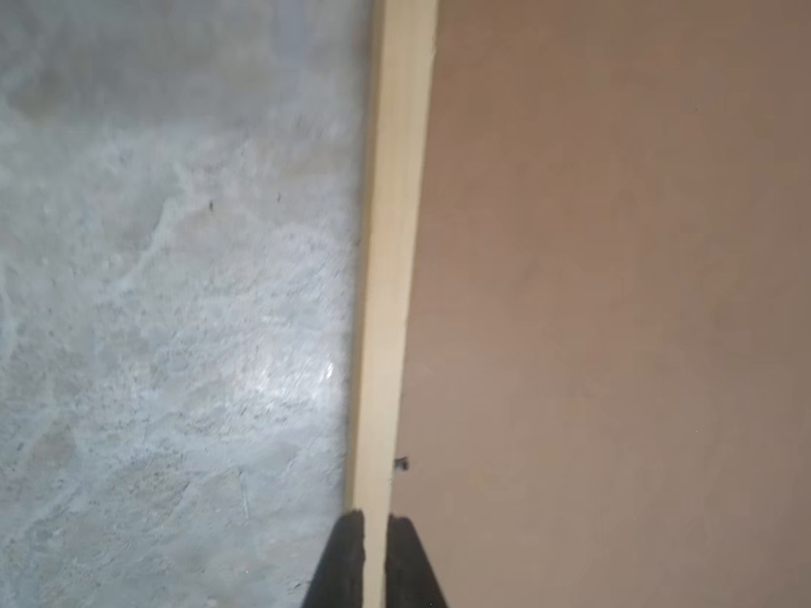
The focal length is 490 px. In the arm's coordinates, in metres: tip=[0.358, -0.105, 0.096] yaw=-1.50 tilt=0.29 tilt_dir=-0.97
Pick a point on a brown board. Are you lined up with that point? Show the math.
Brown board: pixel (758, 118)
Spot straight below the gripper: (310, 329)
Gap right in the image: about 0.167 m
Gap up in the image: about 0.065 m
Image right, in the arm's axes = (cos(yaw), sin(yaw)) = (cos(-1.50), sin(-1.50)) = (0.071, -0.997)
Image up, in the arm's axes = (-sin(yaw), cos(yaw)) = (0.997, 0.071)
Move = gap right * image right + gap up * image up = 0.167 * (0.071, -0.997) + 0.065 * (0.997, 0.071) = (0.077, -0.162) m
New position = tip + move = (0.358, -0.105) + (0.077, -0.162) = (0.435, -0.267) m
Length of the move = sqrt(0.077^2 + (-0.162)^2) = 0.179 m
Lined up (within 0.02 m)? 0.179 >= 0.02, so no
